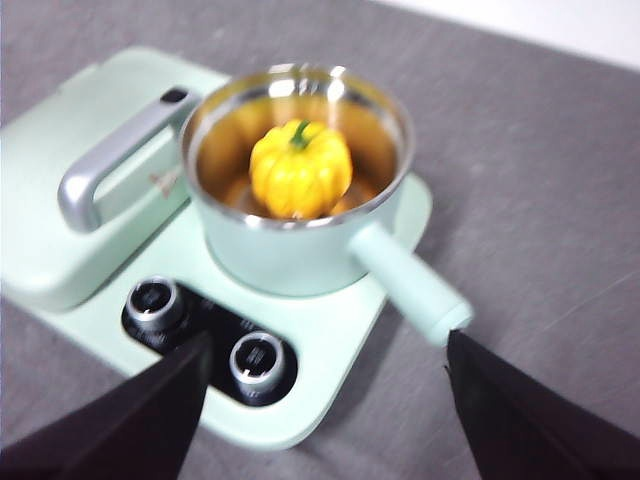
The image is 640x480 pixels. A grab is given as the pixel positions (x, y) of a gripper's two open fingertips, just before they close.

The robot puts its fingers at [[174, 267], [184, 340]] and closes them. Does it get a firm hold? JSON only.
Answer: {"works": false, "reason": "slips"}

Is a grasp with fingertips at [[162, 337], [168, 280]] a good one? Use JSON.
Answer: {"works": false, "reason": "blocked"}

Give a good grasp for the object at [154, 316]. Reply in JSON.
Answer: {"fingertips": [[134, 273], [184, 347]]}

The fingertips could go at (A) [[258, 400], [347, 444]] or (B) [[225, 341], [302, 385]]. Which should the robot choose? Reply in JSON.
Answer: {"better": "B", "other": "finger_hits_object"}

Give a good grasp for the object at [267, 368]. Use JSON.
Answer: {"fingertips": [[217, 380], [305, 352]]}

